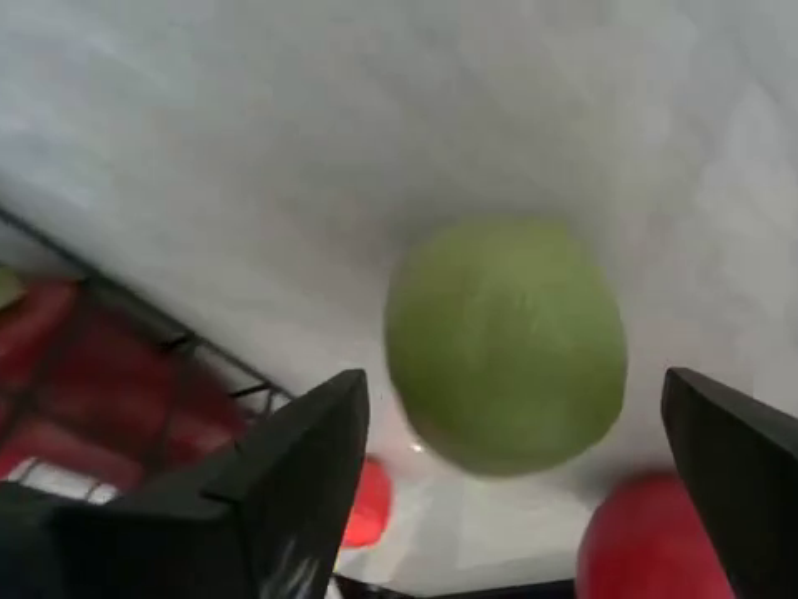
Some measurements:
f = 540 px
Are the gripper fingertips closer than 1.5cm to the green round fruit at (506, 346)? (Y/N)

N

